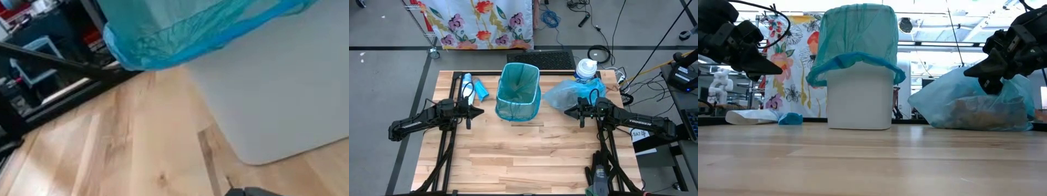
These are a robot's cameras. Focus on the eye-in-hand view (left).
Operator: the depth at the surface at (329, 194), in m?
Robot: Depth: 0.258 m.
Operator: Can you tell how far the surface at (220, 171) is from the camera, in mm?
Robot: I'd say 348 mm.
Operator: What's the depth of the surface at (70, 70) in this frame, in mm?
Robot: 735 mm or so.
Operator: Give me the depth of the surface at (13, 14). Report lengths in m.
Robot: About 2.703 m from the camera.
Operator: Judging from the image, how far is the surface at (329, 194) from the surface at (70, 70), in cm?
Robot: My estimate is 58.9 cm.
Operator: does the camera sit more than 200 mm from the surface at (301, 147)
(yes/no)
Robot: Yes.
